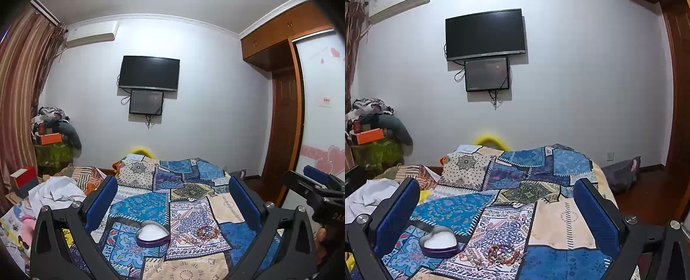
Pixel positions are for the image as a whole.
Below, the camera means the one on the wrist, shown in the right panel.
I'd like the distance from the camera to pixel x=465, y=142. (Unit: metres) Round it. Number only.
1.8
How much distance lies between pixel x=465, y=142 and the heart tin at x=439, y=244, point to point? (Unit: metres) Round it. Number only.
1.4
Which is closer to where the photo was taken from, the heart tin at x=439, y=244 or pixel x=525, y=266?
pixel x=525, y=266
